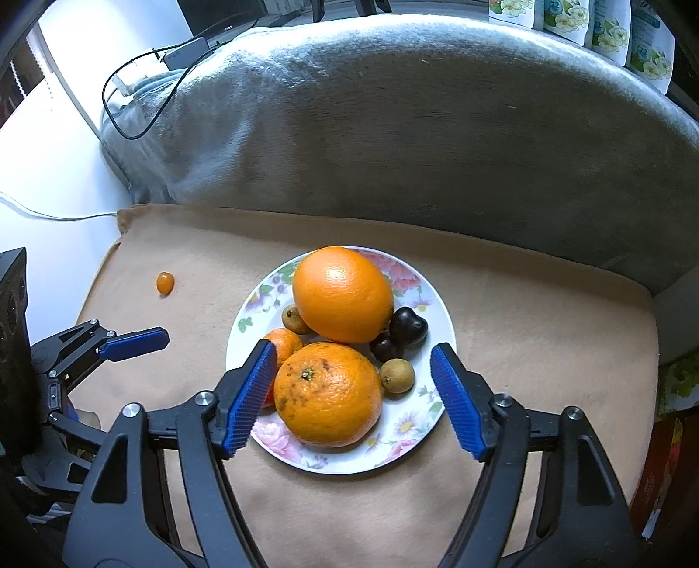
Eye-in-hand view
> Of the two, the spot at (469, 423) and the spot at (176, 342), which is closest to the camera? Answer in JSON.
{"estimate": "spot at (469, 423)"}
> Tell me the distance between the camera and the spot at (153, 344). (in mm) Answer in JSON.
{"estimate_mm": 153}
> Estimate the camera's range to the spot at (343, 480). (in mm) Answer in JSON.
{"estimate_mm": 156}
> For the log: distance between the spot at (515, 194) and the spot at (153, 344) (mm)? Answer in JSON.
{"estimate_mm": 284}
